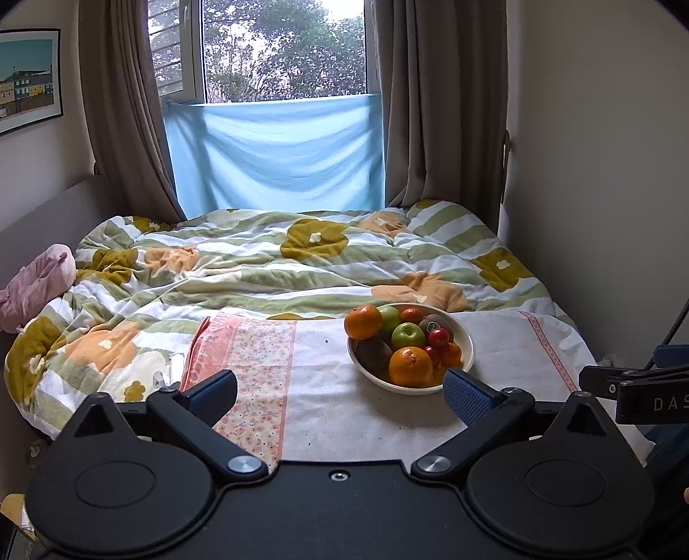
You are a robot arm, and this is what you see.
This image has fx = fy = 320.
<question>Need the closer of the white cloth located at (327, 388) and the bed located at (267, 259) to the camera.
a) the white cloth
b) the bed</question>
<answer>a</answer>
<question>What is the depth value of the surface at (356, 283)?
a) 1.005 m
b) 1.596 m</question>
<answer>a</answer>
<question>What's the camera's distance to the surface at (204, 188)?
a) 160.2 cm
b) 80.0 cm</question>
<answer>a</answer>
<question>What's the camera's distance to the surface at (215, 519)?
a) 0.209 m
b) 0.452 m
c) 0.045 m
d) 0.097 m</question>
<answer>c</answer>
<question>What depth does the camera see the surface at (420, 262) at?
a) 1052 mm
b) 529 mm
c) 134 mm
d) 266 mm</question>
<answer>a</answer>
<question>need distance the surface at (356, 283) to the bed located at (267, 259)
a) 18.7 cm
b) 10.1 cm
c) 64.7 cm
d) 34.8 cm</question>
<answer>d</answer>
